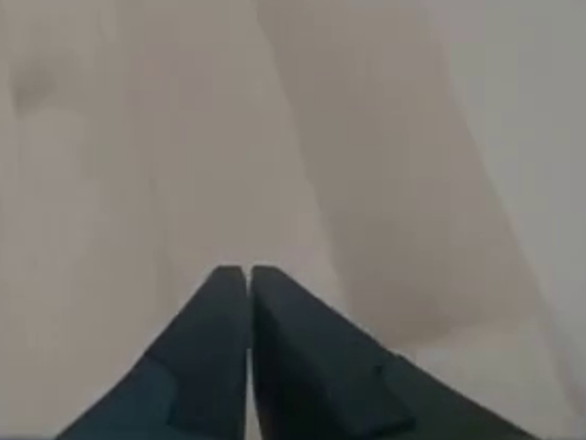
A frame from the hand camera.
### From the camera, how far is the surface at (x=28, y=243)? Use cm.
roughly 22.3 cm

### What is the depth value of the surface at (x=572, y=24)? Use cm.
roughly 20.4 cm

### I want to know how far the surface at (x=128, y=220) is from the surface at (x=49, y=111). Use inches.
roughly 2.1 in

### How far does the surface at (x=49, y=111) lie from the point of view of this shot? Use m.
roughly 0.235 m

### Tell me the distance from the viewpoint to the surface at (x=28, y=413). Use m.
roughly 0.208 m

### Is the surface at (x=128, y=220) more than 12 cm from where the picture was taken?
yes

